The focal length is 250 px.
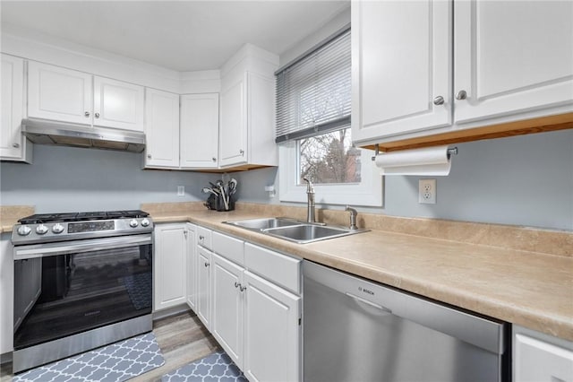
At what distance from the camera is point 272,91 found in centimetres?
224

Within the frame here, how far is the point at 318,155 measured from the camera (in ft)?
6.60

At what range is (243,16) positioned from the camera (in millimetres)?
1736

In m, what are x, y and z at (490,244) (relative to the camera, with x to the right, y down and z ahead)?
(0.83, 0.22, 1.03)

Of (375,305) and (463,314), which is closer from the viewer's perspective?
(463,314)

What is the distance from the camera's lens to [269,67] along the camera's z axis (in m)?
2.21

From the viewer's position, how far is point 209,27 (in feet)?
6.10

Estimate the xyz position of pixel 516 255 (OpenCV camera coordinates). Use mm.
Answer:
(830, 231, 907)

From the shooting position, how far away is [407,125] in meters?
0.99

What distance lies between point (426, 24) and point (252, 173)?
6.44ft

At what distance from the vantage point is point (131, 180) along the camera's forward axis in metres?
2.54

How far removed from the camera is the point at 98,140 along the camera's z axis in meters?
2.01

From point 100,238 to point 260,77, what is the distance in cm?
176

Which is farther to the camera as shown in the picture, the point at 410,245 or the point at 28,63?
the point at 28,63

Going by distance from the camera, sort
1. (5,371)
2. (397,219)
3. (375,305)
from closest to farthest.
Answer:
(375,305), (397,219), (5,371)

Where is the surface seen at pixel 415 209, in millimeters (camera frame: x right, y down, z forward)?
(667, 95, 1295)

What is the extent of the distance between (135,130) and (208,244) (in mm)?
1330

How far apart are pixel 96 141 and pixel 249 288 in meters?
1.84

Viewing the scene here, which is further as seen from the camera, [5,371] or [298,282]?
[5,371]

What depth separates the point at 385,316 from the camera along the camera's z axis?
760mm

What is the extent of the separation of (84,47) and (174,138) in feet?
3.18

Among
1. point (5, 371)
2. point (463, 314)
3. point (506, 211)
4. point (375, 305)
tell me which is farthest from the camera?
point (5, 371)

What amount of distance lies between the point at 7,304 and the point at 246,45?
2454 mm
